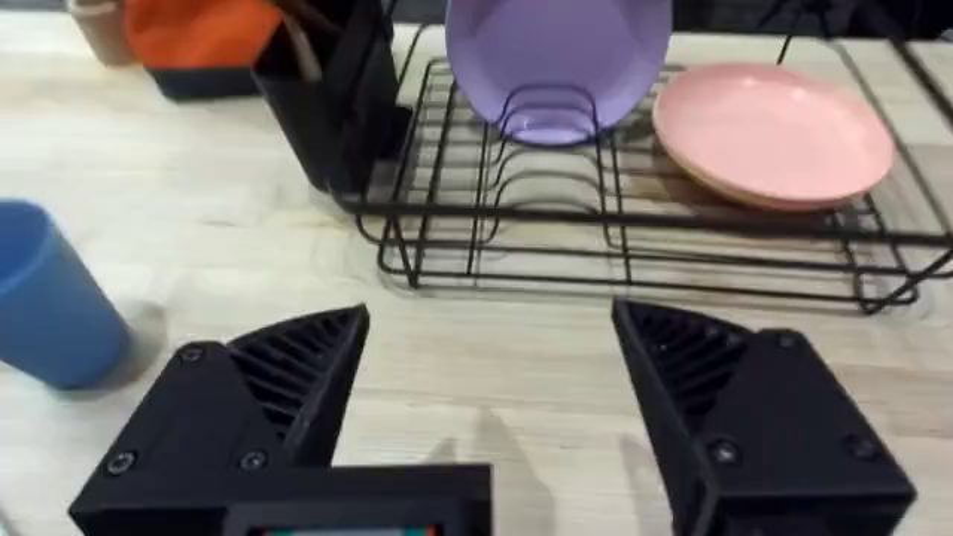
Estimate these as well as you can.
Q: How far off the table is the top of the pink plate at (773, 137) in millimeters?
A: 55
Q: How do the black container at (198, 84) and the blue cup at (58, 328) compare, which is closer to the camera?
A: blue cup
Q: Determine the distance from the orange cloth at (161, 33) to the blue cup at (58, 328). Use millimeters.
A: 324
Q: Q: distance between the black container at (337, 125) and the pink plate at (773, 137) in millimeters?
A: 351
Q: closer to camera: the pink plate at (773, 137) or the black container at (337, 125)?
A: black container
